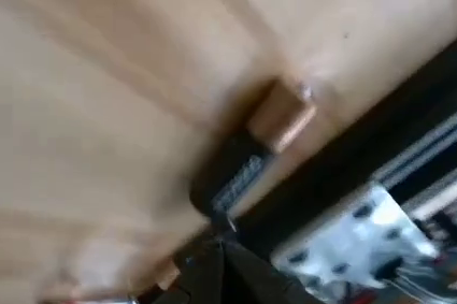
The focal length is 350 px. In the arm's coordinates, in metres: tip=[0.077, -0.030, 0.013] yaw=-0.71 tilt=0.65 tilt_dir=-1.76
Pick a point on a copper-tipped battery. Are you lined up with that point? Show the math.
Copper-tipped battery: pixel (255, 149)
Going straight down, the gripper lands at: (188, 176)
Error right in the image ≈ 0.020 m
Error up in the image ≈ 0.015 m
Image right, in the arm's axes = (cos(yaw), sin(yaw)) = (cos(-0.71), sin(-0.71)) = (0.758, -0.652)
Image up, in the arm's axes = (-sin(yaw), cos(yaw)) = (0.652, 0.758)
Move = error right · image right + error up · image up = 0.020 · (0.758, -0.652) + 0.015 · (0.652, 0.758) = (0.025, -0.002) m
New position = tip + move = (0.077, -0.030) + (0.025, -0.002) = (0.102, -0.032) m
Distance to move = √(0.025² + (-0.002)²) = 0.025 m
Lined up (within 0.02 m)? 0.025 ≥ 0.02, so no
